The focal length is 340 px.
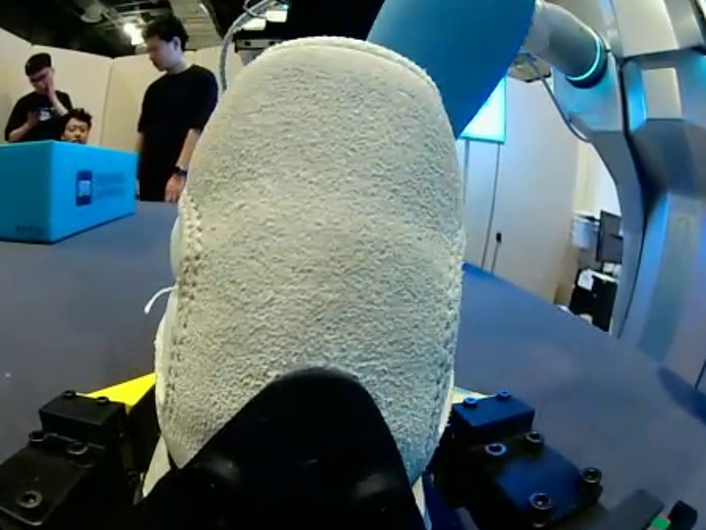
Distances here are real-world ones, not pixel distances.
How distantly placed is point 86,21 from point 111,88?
309.6cm

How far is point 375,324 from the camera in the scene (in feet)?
0.253

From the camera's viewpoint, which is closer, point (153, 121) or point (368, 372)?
point (368, 372)

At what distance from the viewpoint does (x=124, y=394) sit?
0.083m

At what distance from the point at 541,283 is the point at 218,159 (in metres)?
2.998

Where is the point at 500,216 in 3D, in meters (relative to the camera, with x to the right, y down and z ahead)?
(1.158, -0.355, 2.413)

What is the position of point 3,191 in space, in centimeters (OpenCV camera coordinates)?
(-46.7, -9.8, 26.0)

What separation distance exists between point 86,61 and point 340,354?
3102mm

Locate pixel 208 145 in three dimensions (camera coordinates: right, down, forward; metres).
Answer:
(-0.037, -0.032, 0.079)

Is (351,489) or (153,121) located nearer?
(351,489)

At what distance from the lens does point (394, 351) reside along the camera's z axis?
0.254 feet

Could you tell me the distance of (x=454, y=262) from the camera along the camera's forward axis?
8.9 centimetres

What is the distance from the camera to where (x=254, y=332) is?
0.233ft

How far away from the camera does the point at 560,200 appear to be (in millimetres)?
2414

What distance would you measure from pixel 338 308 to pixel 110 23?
603.1 cm

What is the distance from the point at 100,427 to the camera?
58 millimetres

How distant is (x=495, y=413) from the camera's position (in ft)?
0.281

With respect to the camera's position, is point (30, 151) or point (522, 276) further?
point (522, 276)

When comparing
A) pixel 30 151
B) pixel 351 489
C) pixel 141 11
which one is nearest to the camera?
pixel 351 489

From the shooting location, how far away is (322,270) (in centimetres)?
7.6

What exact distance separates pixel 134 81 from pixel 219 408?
2974mm

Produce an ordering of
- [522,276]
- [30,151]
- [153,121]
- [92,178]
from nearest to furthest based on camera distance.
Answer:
[30,151], [92,178], [153,121], [522,276]

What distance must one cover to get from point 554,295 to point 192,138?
9.692ft
